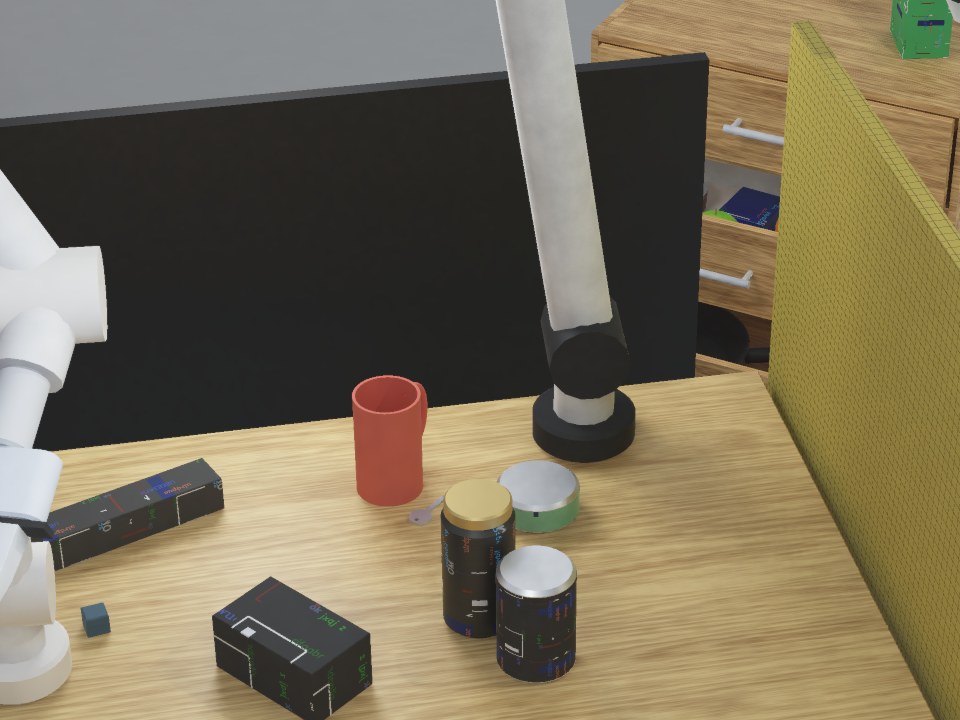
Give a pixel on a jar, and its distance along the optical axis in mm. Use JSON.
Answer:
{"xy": [474, 553], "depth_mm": 2199}

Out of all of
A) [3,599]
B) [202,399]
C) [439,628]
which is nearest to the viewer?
[3,599]

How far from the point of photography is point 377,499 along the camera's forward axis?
2434 mm

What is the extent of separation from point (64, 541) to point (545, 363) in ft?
2.562

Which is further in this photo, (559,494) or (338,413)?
(338,413)

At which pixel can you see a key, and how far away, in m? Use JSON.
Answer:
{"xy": [423, 514], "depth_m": 2.419}

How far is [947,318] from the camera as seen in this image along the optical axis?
6.758ft

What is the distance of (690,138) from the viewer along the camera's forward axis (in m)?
2.790

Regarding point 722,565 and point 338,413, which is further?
point 338,413

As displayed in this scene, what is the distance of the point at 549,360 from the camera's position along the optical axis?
243.7 cm

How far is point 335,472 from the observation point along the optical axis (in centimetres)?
248.7

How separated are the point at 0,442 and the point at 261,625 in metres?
0.468

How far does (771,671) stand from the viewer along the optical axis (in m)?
2.219

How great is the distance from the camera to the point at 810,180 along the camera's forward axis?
7.925ft

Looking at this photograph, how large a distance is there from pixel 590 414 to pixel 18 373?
82.3 centimetres

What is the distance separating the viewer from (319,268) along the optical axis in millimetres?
2794

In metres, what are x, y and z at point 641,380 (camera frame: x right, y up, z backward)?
(0.201, -0.025, -2.968)

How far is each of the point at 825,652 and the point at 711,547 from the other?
18.6 cm

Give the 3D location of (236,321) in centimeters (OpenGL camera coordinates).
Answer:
(-28.7, 4.5, -281.3)
